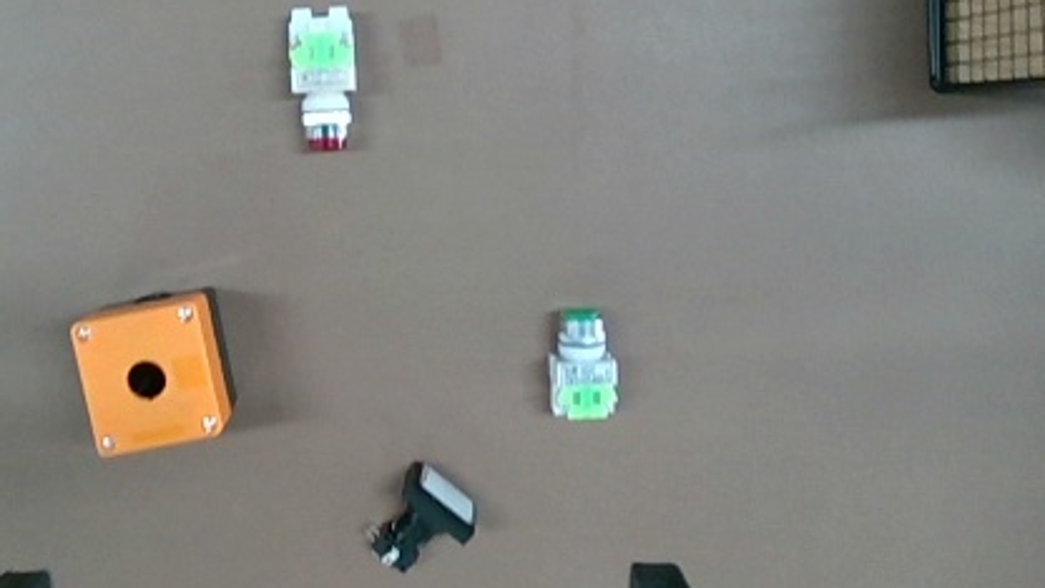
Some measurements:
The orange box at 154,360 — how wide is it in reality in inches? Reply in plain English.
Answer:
The orange box at 154,360: about 3.2 inches.
